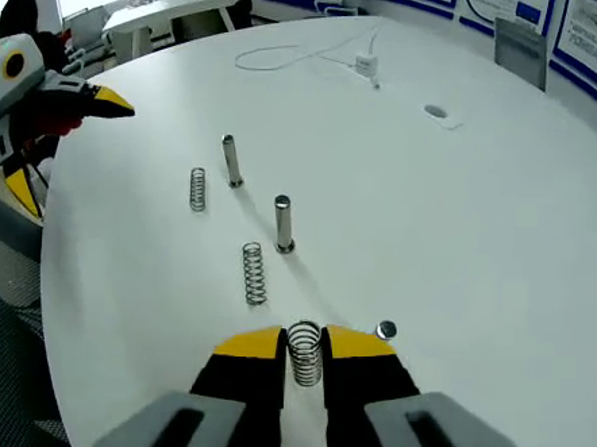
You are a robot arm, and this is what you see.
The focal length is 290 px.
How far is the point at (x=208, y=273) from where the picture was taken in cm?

23 centimetres

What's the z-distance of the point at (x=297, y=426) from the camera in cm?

16 centimetres

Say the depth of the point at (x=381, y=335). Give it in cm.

14 centimetres

